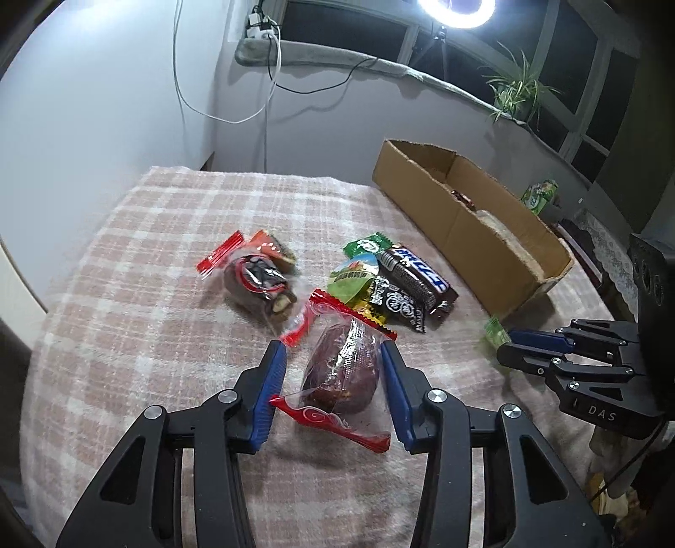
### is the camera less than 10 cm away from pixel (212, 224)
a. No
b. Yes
a

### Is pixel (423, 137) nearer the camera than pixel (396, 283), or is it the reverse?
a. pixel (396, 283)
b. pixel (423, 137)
a

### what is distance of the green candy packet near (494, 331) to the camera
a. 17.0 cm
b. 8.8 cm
a

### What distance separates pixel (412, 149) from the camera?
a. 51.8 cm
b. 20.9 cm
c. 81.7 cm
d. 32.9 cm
d

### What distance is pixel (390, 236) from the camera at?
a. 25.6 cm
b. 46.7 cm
a

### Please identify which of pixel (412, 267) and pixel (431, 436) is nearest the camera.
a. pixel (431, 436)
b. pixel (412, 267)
a

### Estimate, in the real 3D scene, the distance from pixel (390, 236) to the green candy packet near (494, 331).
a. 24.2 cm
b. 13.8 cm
b

